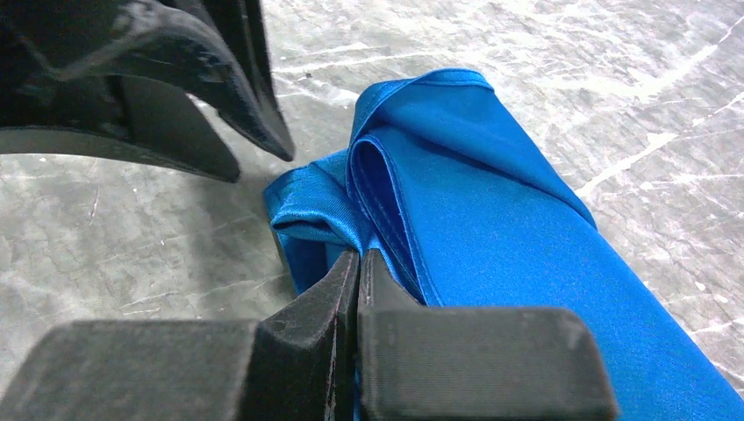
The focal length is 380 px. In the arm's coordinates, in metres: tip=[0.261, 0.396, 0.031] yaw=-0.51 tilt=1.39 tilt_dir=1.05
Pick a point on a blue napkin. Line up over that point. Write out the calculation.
Blue napkin: pixel (442, 192)
Where the gripper would land: (361, 276)
Gap right in the picture ~ 0.035 m
Gap up in the picture ~ 0.036 m
Picture right, in the arm's axes = (cos(yaw), sin(yaw)) = (cos(-0.51), sin(-0.51)) = (0.873, -0.488)
Picture up, in the arm's axes = (-sin(yaw), cos(yaw)) = (0.488, 0.873)
Move = gap right * picture right + gap up * picture up = 0.035 * (0.873, -0.488) + 0.036 * (0.488, 0.873) = (0.048, 0.014) m
New position = tip + move = (0.261, 0.396) + (0.048, 0.014) = (0.309, 0.410) m
Distance to move = sqrt(0.048**2 + 0.014**2) = 0.050 m
Lined up before the move (within 0.02 m)? 0.050 >= 0.02, so no
